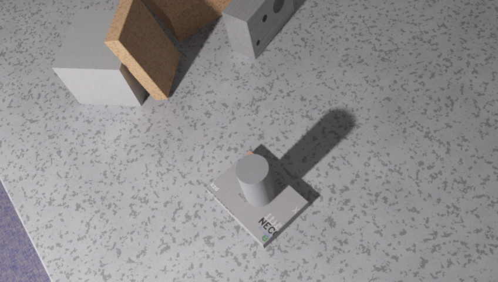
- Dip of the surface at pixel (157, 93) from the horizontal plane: 90 degrees
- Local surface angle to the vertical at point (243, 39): 0 degrees
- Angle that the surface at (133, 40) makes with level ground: 78 degrees
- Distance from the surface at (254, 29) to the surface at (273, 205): 17 centimetres
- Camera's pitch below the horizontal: 58 degrees
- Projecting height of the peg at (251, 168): 4 centimetres
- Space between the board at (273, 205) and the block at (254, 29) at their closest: 11 centimetres
